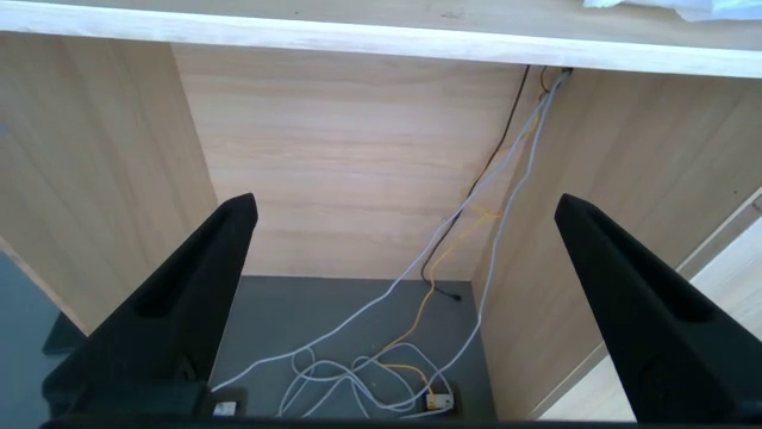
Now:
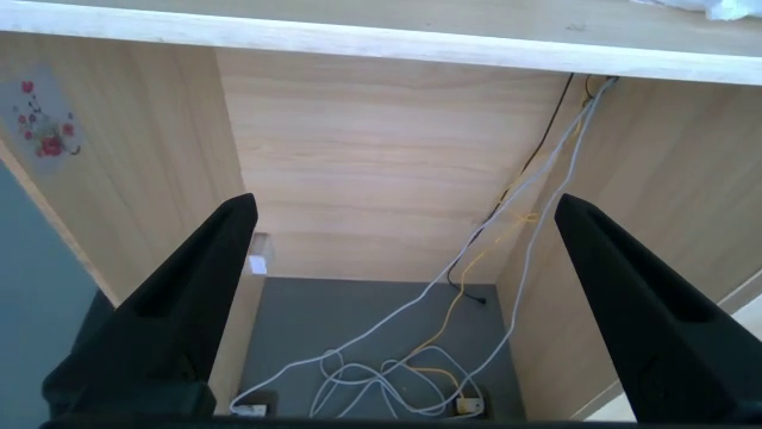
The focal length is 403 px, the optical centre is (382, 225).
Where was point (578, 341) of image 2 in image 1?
[538, 334]
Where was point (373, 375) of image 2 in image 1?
[343, 372]
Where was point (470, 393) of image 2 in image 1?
[440, 389]
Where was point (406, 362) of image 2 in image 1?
[377, 359]
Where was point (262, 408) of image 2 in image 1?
[231, 405]
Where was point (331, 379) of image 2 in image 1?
[302, 376]
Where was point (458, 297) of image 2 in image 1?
[430, 293]
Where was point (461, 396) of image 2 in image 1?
[430, 391]
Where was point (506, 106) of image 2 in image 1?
[465, 102]
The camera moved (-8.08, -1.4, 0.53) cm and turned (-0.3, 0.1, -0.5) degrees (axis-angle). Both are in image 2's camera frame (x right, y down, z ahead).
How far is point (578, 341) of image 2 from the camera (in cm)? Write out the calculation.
Match in image 1: (538, 334)
Lens distortion: small
Corrected for the turn = (538, 334) rotated by (0.3, -0.1, 0.5) degrees = (536, 333)
Parallax in x = 536 − 578 = -42 px
Pixels from centre = 536 − 382 = 154 px
Depth = (focal length × move right − pixels from centre × move ahead) ÷ parallax = (403 × (-8.08) − 154 × 0.53) ÷ (-42) = (-3256.24 − 81.62) ÷ (-42) = -3337.86 ÷ (-42) = 79.5 cm
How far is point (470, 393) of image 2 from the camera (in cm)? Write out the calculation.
Match in image 1: (440, 389)
Lens distortion: small
Corrected for the turn = (440, 389) rotated by (0.3, -0.1, 0.5) degrees = (438, 387)
Parallax in x = 438 − 470 = -32 px
Pixels from centre = 438 − 382 = 56 px
Depth = (focal length × move right − pixels from centre × move ahead) ÷ parallax = (403 × (-8.08) − 56 × 0.53) ÷ (-32) = (-3256.24 − 29.68) ÷ (-32) = -3285.92 ÷ (-32) = 102.7 cm
